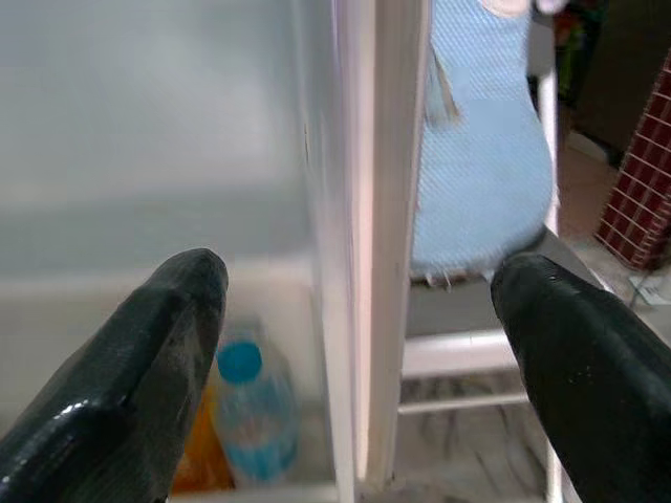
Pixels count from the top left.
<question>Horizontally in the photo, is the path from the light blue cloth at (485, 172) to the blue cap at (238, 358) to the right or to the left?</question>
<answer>Left</answer>
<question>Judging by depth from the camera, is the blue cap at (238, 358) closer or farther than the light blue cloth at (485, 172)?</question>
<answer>Closer</answer>
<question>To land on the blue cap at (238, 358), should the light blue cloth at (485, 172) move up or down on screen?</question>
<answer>Down</answer>
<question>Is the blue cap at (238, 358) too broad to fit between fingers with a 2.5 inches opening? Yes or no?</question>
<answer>No</answer>
